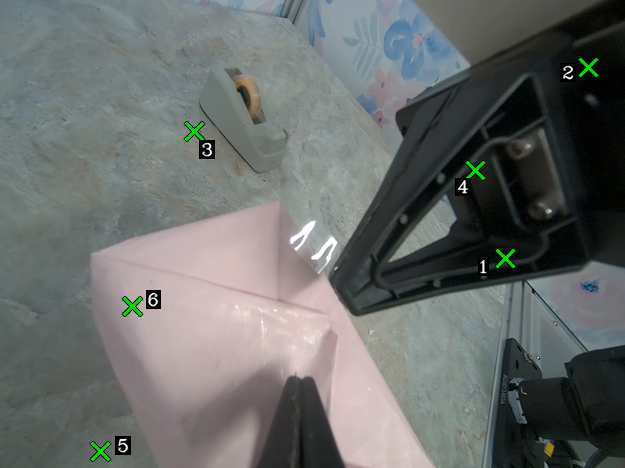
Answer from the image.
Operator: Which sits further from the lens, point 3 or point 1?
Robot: Point 3.
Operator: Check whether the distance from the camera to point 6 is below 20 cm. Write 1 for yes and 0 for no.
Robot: 1
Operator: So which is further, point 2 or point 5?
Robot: Point 5.
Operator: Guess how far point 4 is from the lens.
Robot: About 9.2 cm.
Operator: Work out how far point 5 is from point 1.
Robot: About 23.3 cm.
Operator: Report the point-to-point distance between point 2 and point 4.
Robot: About 3.4 cm.
